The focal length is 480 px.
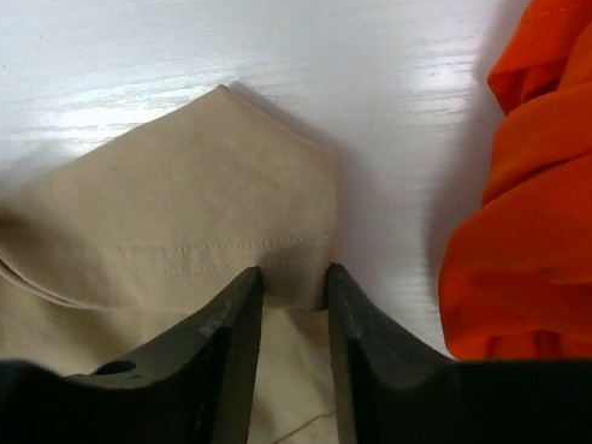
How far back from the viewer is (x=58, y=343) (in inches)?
6.59

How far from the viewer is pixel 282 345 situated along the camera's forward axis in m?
0.169

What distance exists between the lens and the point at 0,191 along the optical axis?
0.177 metres

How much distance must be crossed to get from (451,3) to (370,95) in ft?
0.115

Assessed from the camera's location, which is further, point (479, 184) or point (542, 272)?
point (479, 184)

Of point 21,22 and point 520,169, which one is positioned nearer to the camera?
point 520,169

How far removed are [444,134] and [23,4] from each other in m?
0.142

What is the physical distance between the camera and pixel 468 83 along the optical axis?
141 millimetres

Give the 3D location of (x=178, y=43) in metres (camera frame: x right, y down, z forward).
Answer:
(-0.037, -0.057, 0.151)

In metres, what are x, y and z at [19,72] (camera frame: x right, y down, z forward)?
(-0.094, -0.051, 0.162)

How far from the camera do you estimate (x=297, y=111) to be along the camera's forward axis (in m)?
0.151

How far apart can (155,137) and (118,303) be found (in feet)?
0.195

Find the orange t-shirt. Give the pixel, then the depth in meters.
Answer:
(587, 160), 0.096 meters

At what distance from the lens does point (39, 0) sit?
0.503 ft

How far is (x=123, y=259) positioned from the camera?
0.532 ft

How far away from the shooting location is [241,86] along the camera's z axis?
5.97 inches

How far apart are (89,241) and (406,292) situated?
0.360ft

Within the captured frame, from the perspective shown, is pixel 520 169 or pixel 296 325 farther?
pixel 296 325
